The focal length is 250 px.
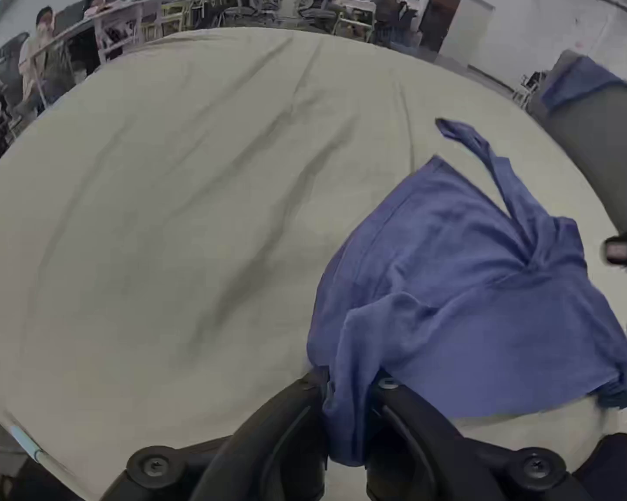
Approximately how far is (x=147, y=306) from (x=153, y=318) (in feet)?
0.04

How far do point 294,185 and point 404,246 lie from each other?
0.417 feet

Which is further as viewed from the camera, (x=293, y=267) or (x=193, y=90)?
(x=193, y=90)

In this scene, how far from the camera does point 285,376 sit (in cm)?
15.9

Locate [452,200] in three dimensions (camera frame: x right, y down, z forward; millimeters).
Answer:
(155, -58, 247)

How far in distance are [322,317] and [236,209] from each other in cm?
12.9

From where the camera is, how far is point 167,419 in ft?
0.42

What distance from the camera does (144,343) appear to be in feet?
0.51

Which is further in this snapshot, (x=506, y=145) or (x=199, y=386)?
(x=506, y=145)

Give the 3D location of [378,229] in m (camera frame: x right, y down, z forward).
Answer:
(0.062, -0.020, 0.232)

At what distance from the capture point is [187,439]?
0.12 metres

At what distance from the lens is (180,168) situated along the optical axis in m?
0.25

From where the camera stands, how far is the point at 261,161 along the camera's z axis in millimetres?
271

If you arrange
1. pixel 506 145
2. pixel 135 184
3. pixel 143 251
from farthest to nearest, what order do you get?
1. pixel 506 145
2. pixel 135 184
3. pixel 143 251

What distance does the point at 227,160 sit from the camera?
26.7cm

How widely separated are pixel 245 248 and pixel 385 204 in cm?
15.0

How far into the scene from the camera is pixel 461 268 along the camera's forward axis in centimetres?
21.4

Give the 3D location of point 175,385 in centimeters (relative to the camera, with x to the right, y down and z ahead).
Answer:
(-10.2, 9.4, 14.4)

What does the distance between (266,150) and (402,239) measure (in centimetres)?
18.9

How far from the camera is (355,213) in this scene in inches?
9.63

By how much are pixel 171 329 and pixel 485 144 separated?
570 mm

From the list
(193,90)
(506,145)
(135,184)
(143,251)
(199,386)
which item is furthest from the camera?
(506,145)
